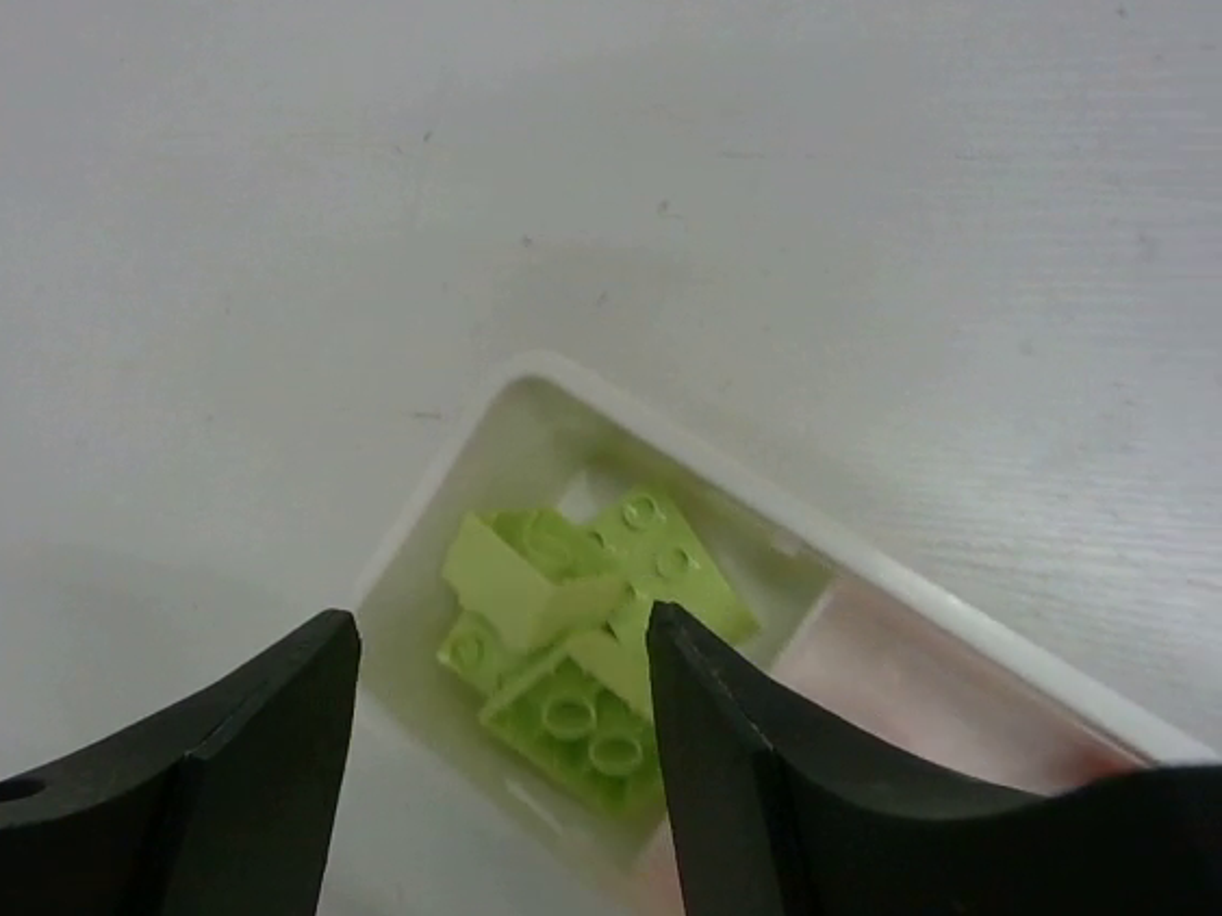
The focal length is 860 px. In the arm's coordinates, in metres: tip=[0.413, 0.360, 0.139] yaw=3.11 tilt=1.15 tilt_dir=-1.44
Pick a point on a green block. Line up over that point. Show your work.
Green block: at (558, 715)
Going straight down, the gripper lands at: (595, 651)
Offset right in the image ≈ -0.012 m
Offset up in the image ≈ -0.014 m
Image right, in the arm's axes = (cos(yaw), sin(yaw)) = (cos(3.11), sin(3.11)) = (-1.000, 0.032)
Image up, in the arm's axes = (-sin(yaw), cos(yaw)) = (-0.032, -1.000)
Move = offset right × image right + offset up × image up = -0.012 × (-1.000, 0.032) + (-0.014) × (-0.032, -1.000) = (0.012, 0.014) m
Goal = tip + move = (0.413, 0.360) + (0.012, 0.014) = (0.425, 0.374) m
Distance to move = √(0.012² + 0.014²) = 0.018 m
Lined up to begin with (within 0.02 m)? 0.018 < 0.02, so yes
